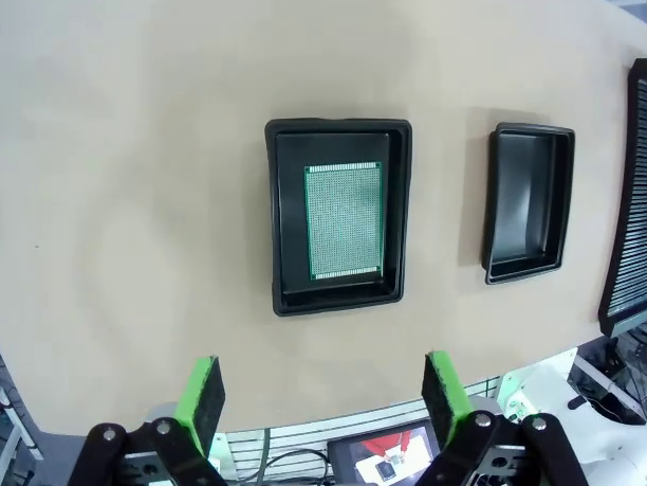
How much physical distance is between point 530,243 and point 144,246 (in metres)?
0.47

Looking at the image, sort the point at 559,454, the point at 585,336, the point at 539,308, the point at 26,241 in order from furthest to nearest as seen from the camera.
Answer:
1. the point at 585,336
2. the point at 539,308
3. the point at 26,241
4. the point at 559,454

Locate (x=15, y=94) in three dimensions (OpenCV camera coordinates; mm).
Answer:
(-309, -149, 269)

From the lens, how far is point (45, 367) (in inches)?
14.33

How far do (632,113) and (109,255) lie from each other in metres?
0.75

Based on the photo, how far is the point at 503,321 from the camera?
0.50m

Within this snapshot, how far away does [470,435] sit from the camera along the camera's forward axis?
90mm

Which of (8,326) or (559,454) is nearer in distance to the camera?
(559,454)

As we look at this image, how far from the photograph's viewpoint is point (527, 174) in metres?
0.43

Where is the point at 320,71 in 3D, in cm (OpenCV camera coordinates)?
(-0.2, -16.4, 34.0)

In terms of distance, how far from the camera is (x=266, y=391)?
0.44m

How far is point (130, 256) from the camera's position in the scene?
1.155ft

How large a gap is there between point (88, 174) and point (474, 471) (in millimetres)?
378

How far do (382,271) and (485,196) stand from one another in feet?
0.51

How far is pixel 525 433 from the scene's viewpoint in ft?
0.29

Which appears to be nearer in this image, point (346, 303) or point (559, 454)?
point (559, 454)

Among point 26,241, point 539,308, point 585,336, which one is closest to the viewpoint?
point 26,241

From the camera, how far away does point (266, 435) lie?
1.926ft

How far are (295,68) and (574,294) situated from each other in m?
0.54

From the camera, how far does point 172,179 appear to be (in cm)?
34.0

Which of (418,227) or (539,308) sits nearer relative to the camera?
(418,227)

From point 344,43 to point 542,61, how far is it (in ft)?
0.87

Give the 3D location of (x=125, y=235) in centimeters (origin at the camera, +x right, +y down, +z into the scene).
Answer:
(-19.7, -0.8, 34.4)
